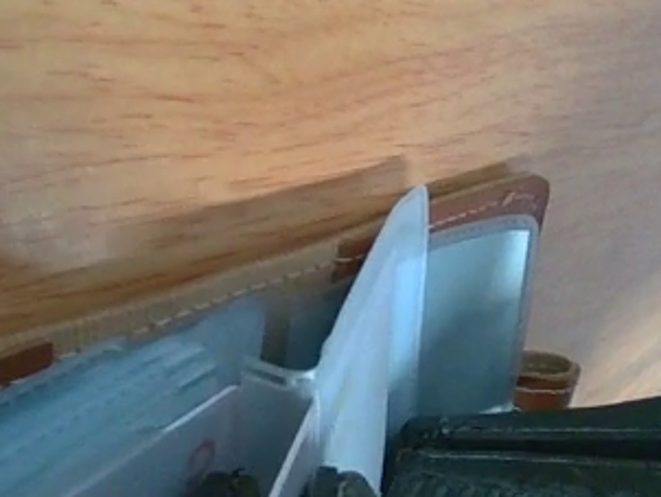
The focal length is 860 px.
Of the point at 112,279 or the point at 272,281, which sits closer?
the point at 112,279

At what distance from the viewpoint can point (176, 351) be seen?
0.315 ft

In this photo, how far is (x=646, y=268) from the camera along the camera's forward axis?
0.237 m

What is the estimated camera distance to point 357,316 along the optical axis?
10.9 centimetres

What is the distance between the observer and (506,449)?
0.135 m

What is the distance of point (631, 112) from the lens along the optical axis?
188 millimetres

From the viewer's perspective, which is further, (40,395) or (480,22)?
(480,22)

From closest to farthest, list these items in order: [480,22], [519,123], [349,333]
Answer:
[349,333], [480,22], [519,123]

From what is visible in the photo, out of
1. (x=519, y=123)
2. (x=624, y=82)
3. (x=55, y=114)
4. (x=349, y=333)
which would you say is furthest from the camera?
(x=624, y=82)

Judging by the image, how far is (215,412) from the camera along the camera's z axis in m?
0.091

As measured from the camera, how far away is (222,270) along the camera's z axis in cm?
10.2

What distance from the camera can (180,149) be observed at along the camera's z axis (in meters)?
0.090

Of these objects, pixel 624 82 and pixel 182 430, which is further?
pixel 624 82

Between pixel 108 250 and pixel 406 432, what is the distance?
0.066 m

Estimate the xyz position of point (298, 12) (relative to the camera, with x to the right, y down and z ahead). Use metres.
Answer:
(-0.004, -0.027, 0.096)

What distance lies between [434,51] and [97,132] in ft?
0.187

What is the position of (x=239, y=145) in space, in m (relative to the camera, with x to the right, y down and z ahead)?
(-0.010, -0.012, 0.097)

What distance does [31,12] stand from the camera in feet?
0.232

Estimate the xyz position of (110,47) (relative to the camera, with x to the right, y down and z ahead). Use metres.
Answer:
(-0.021, -0.019, 0.078)

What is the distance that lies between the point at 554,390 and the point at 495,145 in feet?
0.162

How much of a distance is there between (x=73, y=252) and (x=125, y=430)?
18mm

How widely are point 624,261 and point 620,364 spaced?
4.4 centimetres

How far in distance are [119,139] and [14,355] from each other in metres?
0.023
